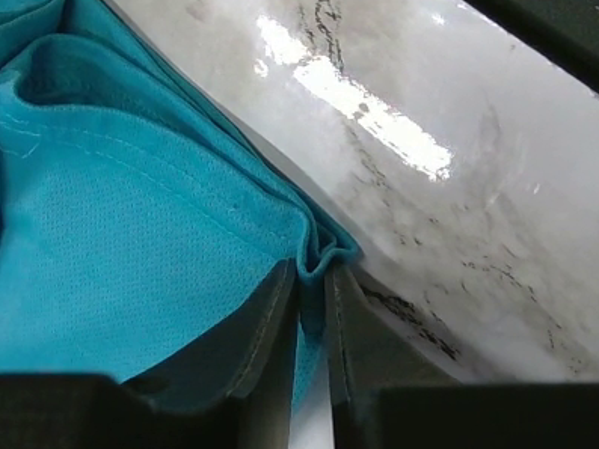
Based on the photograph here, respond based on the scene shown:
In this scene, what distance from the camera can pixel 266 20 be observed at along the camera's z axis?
155mm

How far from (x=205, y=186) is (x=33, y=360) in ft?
0.328

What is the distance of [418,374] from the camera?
8.1 centimetres

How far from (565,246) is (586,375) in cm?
2.9

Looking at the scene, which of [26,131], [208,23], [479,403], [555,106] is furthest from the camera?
[26,131]

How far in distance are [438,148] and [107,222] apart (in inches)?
4.07

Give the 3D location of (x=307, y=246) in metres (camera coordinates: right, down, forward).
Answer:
(0.002, 0.005, 0.149)

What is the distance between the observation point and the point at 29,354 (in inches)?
8.35

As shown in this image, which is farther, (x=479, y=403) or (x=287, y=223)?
(x=287, y=223)

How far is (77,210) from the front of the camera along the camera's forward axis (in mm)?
188

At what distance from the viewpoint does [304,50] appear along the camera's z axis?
0.493ft

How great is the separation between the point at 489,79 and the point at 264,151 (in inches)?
2.45

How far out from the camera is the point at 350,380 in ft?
0.260

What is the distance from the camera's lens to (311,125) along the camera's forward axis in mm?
152

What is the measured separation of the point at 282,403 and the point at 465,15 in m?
0.093

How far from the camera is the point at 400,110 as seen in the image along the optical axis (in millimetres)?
140

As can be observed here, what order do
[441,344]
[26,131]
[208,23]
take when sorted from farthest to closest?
[26,131], [208,23], [441,344]

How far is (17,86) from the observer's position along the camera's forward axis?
0.181 m

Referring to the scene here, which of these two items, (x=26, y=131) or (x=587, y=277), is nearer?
(x=587, y=277)

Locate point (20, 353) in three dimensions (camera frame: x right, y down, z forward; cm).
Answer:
(-9.8, 4.5, 21.4)

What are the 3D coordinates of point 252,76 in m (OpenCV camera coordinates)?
(-0.012, -0.040, 0.159)

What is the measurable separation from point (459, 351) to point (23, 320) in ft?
0.493
